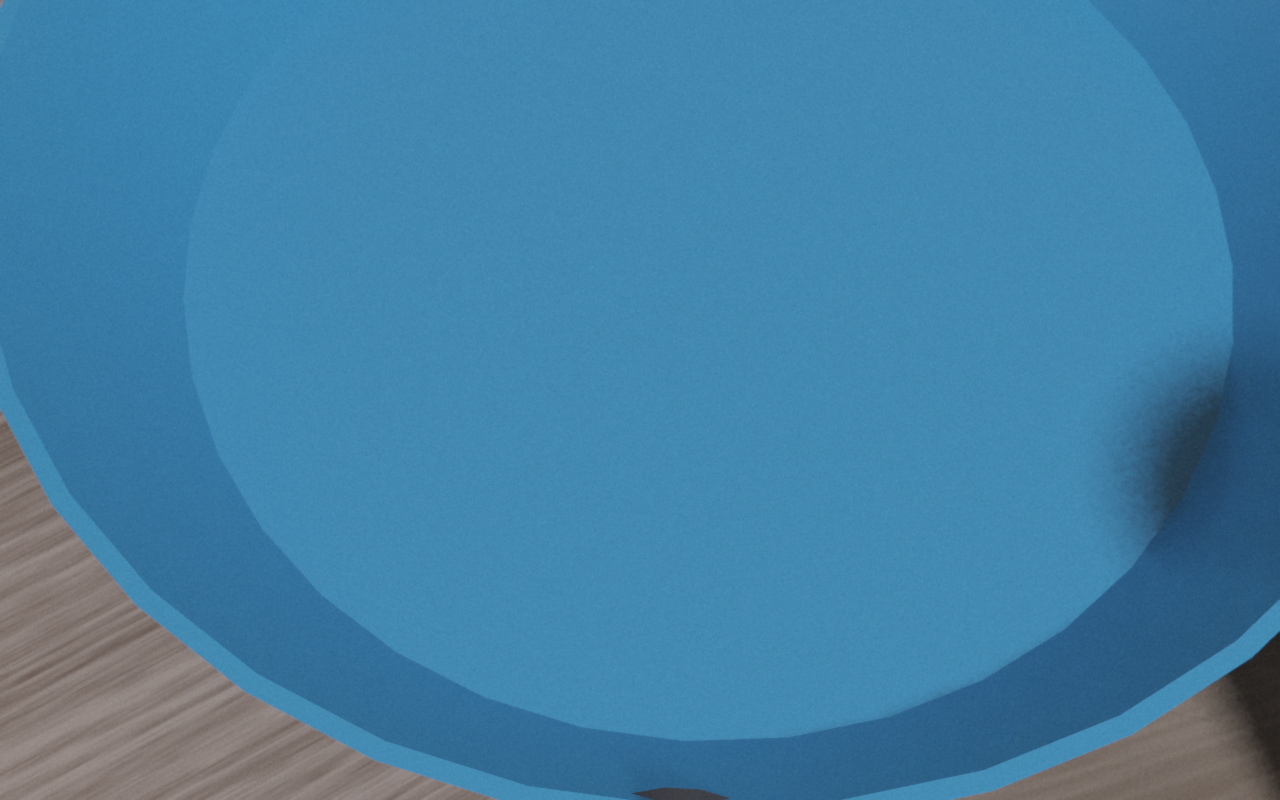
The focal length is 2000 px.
Query: what is distance of the spot at column 631, row 243 to the camera
Answer in mm. Roughly is fine.
Result: 358 millimetres
Query: what is distance of the spot at column 245, row 650 to the camera
Answer in mm. Roughly is fine.
Result: 279 millimetres
Query: what is distance of the spot at column 467, row 526 to the camera
Answer in mm. Roughly is fine.
Result: 330 millimetres
Query: what is distance of the spot at column 1159, row 528 to the camera
Answer in mm. Roughly is fine.
Result: 329 millimetres
